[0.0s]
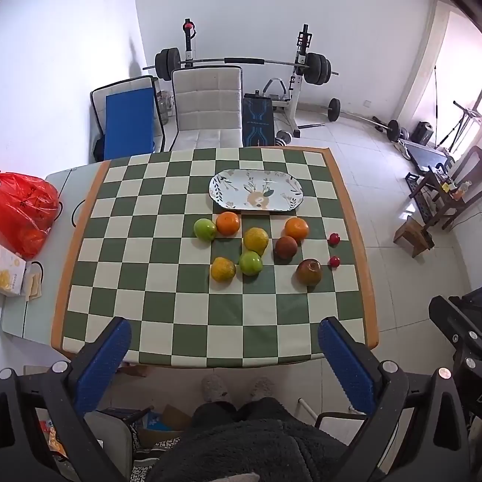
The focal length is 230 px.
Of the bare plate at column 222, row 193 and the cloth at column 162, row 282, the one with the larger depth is the bare plate.
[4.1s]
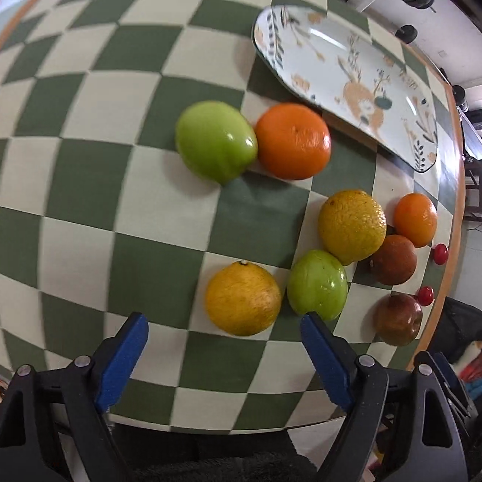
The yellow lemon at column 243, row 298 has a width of 5.6 centimetres.
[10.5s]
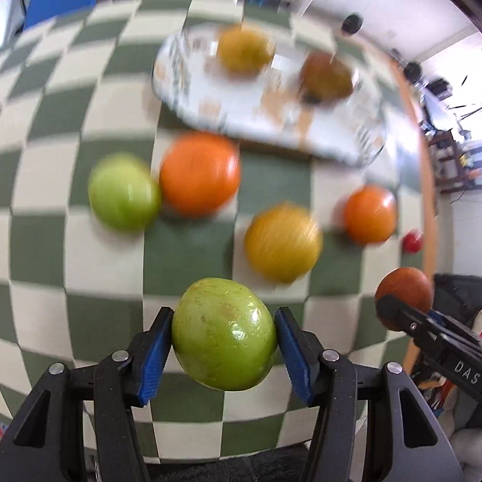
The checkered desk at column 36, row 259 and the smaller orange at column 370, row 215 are 32.2 centimetres apart.
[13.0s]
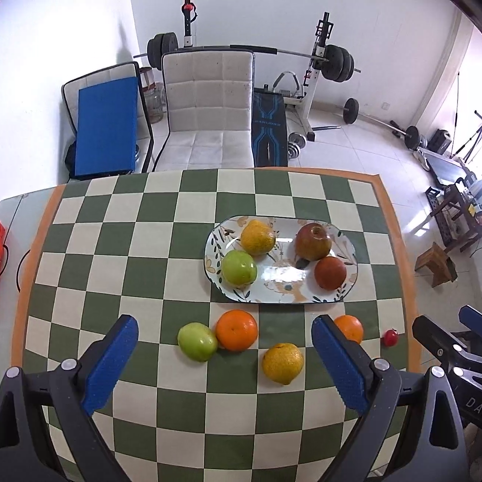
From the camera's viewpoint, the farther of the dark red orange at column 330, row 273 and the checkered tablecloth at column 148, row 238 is the checkered tablecloth.
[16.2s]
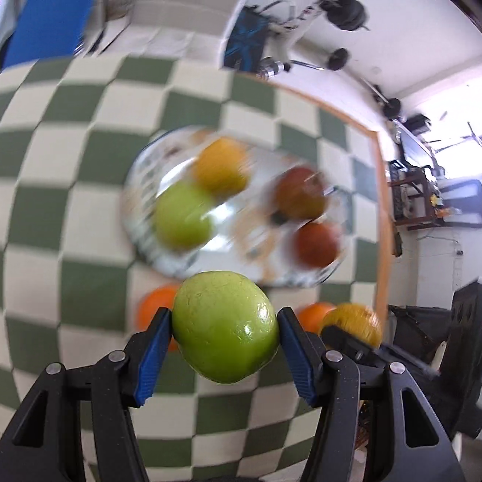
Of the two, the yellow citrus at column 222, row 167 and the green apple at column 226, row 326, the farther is the yellow citrus.
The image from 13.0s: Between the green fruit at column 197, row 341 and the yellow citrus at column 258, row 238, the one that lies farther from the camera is the yellow citrus.
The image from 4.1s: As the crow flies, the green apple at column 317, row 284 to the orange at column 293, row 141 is 10.6 centimetres.
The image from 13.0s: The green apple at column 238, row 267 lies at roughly 33.1 centimetres from the camera.
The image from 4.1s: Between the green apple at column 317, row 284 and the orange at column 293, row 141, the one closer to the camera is the orange.
